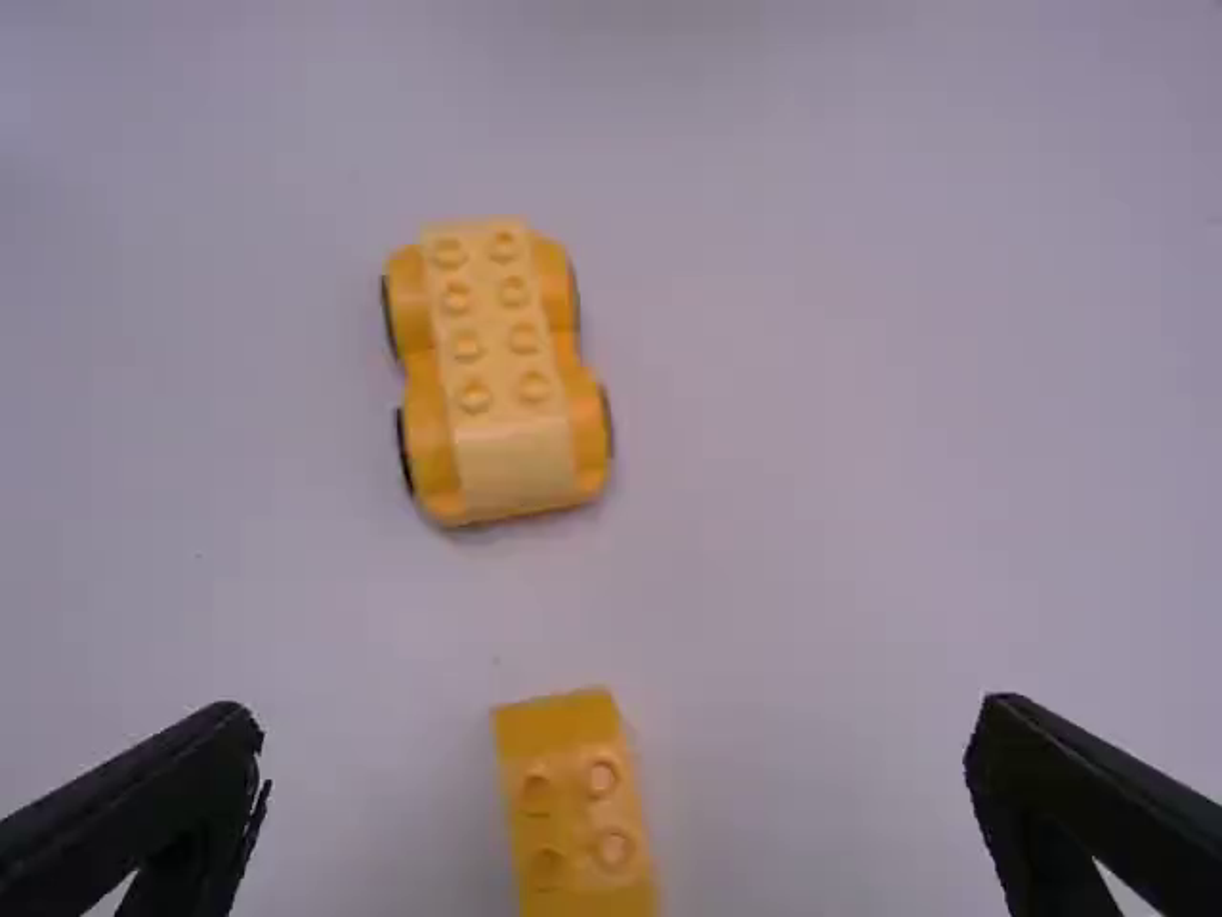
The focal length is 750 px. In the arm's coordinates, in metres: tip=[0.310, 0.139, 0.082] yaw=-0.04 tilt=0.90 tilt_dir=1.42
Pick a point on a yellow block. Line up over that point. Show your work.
Yellow block: at (575, 812)
Going straight down, the gripper lands at: (567, 779)
Offset right in the image ≈ 0.002 m
Offset up in the image ≈ -0.008 m
Image right, in the arm's axes = (cos(yaw), sin(yaw)) = (cos(-0.04), sin(-0.04)) = (0.999, -0.040)
Image up, in the arm's axes = (-sin(yaw), cos(yaw)) = (0.040, 0.999)
Move = offset right × image right + offset up × image up = 0.002 × (0.999, -0.040) + (-0.008) × (0.040, 0.999) = (0.002, -0.008) m
New position = tip + move = (0.310, 0.139) + (0.002, -0.008) = (0.312, 0.131) m
Length of the move = √(0.002² + (-0.008)²) = 0.008 m
Lined up before the move (within 0.02 m)? 0.008 < 0.02, so yes
